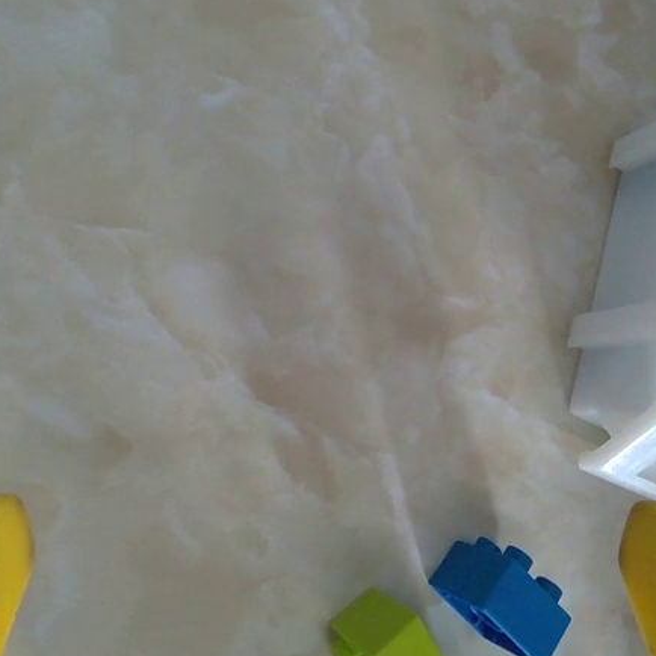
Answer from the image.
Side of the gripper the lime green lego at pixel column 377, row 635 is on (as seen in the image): right
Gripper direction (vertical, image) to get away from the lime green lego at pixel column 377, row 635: up.
